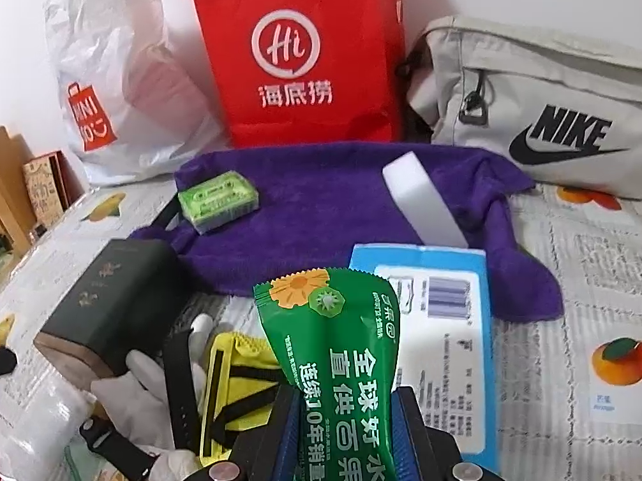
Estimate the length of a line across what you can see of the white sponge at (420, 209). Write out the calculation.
Real size ~ 3.0 cm
Endpoints: (406, 218), (441, 197)
Size in the image = sqrt((441 - 406)**2 + (218 - 197)**2) = 41 px
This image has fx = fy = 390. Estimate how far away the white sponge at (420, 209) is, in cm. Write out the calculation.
Depth = focal length * real size / size in the image = 390 * 3.0 / 41 = 28.5 cm
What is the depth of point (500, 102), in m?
0.359
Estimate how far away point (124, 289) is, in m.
0.253
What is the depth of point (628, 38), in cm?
34.5
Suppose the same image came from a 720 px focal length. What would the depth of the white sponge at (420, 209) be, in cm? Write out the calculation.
Depth = focal length * real size / size in the image = 720 * 3.0 / 41 = 52.7 cm
